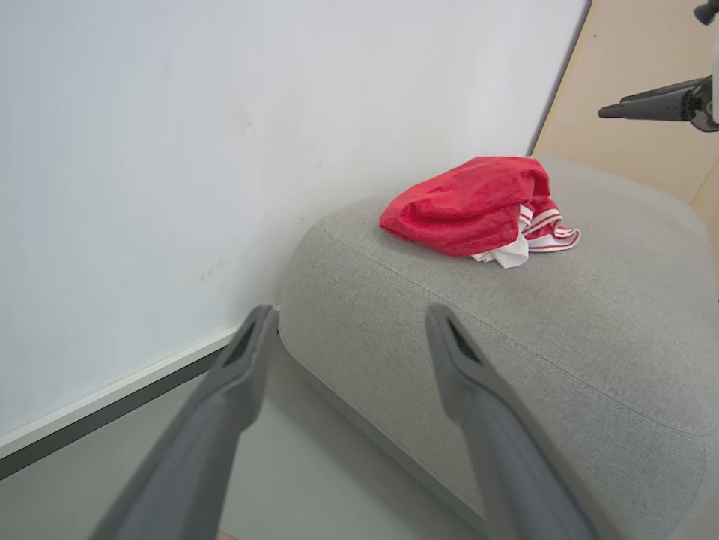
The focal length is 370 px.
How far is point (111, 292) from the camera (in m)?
0.48
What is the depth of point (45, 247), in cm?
39.2
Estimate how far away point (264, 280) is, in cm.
69.4
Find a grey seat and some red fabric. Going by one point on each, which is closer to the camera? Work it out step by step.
Grey seat: pixel (592, 321), depth ≈ 39.0 cm
Red fabric: pixel (452, 214), depth ≈ 43.9 cm
Comparison: 39.0 < 43.9
Closer: grey seat
